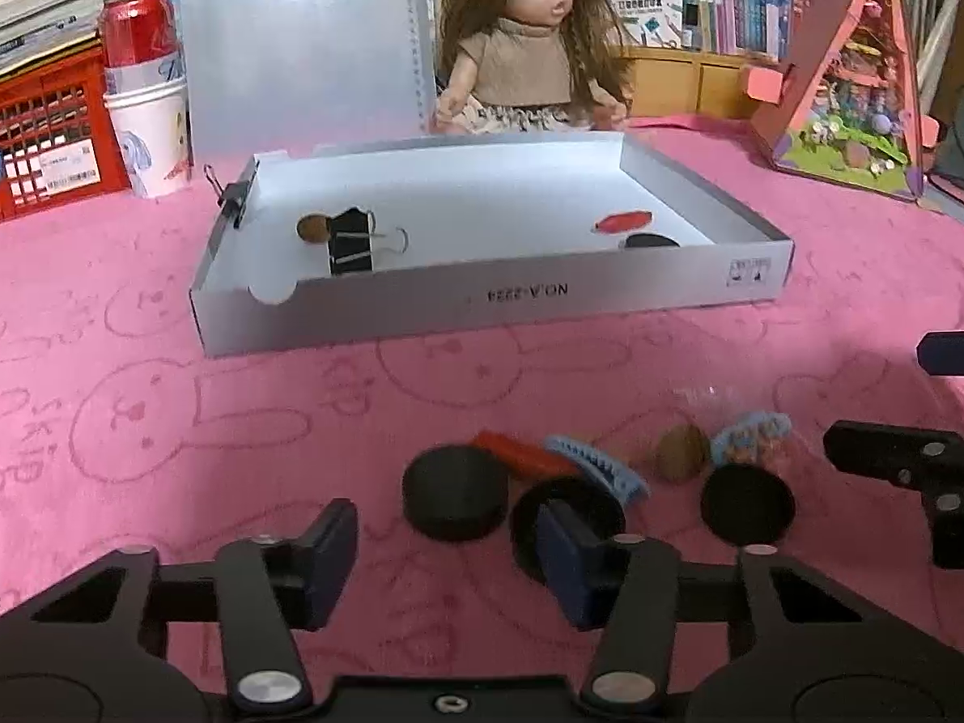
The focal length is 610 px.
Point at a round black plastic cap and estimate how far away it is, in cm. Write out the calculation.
Location: (456, 486)
Endpoints: (402, 493), (507, 493)
Size in the image = 507 - 402 = 105 px
Actual size: about 3.2 cm
Distance = focal length * actual size / size in the image = 610 * 3.2 / 105 = 18.6 cm
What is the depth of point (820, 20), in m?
0.450
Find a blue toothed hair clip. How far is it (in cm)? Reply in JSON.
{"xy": [600, 468], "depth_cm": 18.8}
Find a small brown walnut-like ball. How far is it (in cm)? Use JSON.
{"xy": [685, 449], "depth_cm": 19.1}
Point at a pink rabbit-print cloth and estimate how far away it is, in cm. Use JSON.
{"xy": [29, 409], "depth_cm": 23.1}
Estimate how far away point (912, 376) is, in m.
0.244
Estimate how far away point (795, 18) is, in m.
0.638
